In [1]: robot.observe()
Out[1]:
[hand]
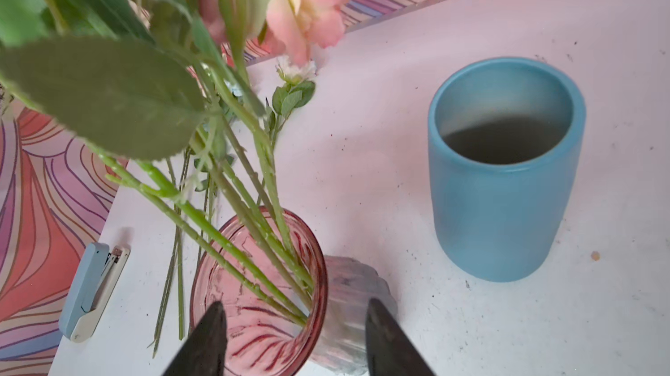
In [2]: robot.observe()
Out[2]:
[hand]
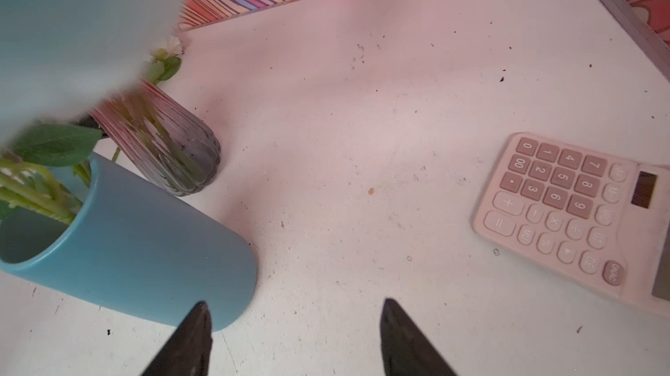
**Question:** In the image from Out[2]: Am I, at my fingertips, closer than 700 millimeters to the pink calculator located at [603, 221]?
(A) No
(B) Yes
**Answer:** B

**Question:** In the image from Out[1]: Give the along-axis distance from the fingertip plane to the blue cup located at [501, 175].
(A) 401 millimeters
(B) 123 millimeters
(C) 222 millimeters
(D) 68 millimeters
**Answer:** D

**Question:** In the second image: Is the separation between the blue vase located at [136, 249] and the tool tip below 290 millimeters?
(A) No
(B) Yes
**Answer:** B

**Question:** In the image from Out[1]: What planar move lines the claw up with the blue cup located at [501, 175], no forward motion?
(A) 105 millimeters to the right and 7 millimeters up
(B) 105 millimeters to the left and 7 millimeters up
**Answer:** A

